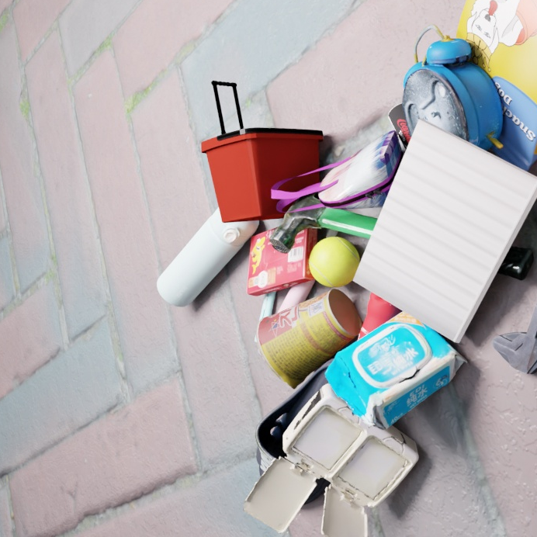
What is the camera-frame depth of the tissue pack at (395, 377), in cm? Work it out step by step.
Edge pixels: (350, 408), (445, 338)
Actual span across the line of sight ≈ 13.5 cm
Span in the image = √((445 − 350)² + (408 − 338)²) = 118 px
Focal length ≈ 710 px
Distance from the camera = focal length × actual span ÷ span in the image = 710 × 13.5 ÷ 118 = 81.2 cm
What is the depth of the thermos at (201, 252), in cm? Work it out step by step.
Edge pixels: (243, 221), (169, 304)
Actual span across the line of sight ≈ 17.0 cm
Span in the image = √((243 − 169)² + (304 − 221)²) = 111 px
Distance from the camera = focal length × actual span ÷ span in the image = 710 × 17.0 ÷ 111 = 108.7 cm
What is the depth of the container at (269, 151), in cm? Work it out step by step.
Edge pixels: (229, 82), (229, 222)
Actual span across the line of sight ≈ 19.0 cm
Span in the image = 222 − 82 = 140 px
Distance from the camera = focal length × actual span ÷ span in the image = 710 × 19.0 ÷ 140 = 96.4 cm
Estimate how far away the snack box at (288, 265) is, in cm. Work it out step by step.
Edge pixels: (250, 241), (317, 241)
Actual span across the line of sight ≈ 9.4 cm
Span in the image = 317 − 250 = 67 px
Distance from the camera = focal length × actual span ÷ span in the image = 710 × 9.4 ÷ 67 = 99.6 cm
